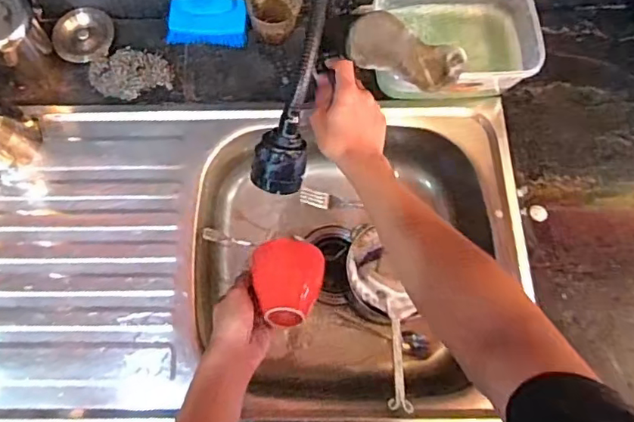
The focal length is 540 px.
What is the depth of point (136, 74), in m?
0.70
